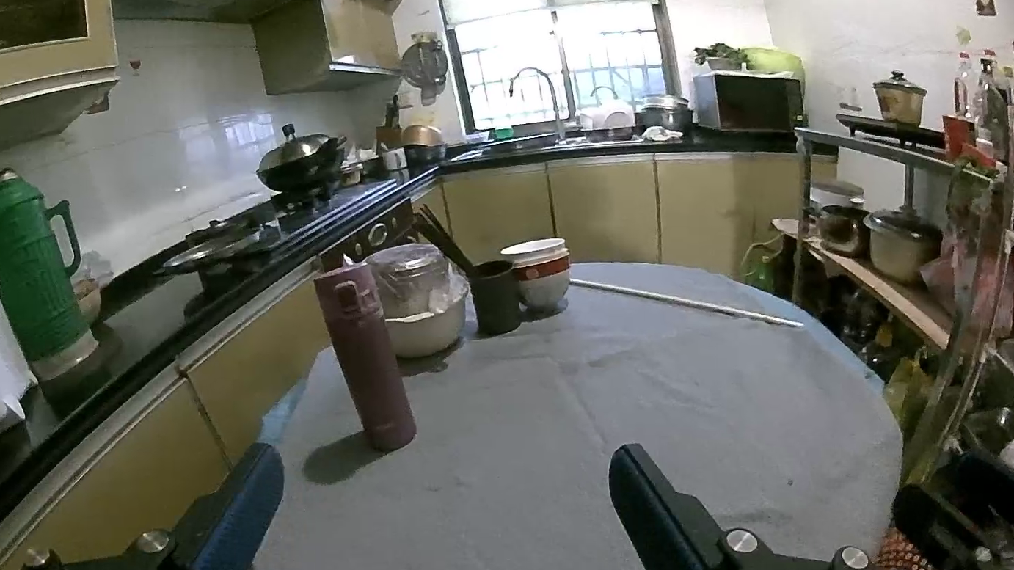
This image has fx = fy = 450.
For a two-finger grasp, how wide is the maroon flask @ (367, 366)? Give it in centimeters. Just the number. 5.6
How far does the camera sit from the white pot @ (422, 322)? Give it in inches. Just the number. 25.3
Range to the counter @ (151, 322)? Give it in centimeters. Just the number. 63.2
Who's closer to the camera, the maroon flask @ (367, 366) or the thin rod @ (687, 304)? maroon flask
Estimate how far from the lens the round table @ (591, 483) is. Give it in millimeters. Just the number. 404
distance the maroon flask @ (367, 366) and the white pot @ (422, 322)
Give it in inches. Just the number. 7.5
